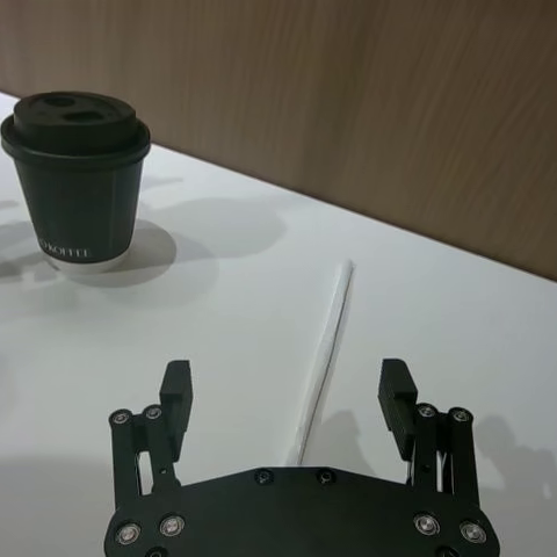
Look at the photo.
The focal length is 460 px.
the cup size along longest axis:
11.4 cm
the cup measured width:
7.2 cm
